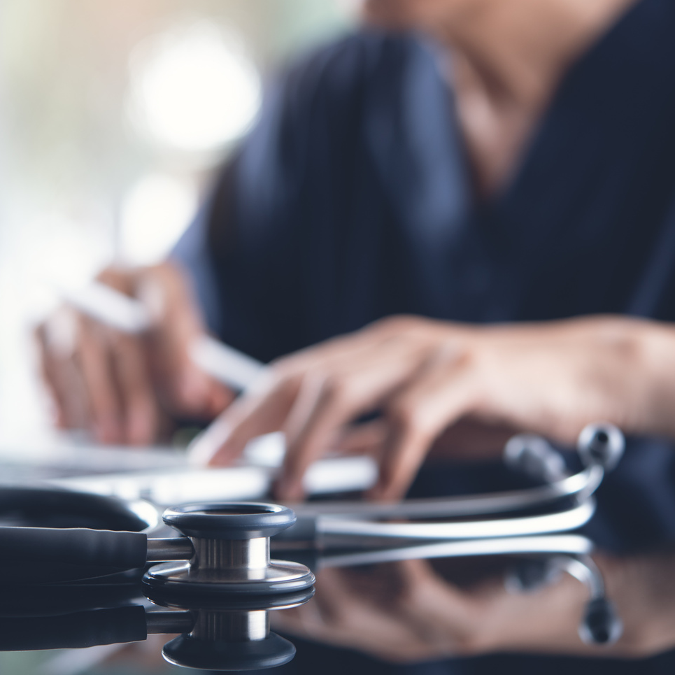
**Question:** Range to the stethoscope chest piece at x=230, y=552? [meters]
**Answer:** 0.321 m

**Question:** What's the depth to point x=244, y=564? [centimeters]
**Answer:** 32.2 cm

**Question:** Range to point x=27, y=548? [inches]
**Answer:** 12.2 in

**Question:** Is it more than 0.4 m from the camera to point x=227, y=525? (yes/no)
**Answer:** No

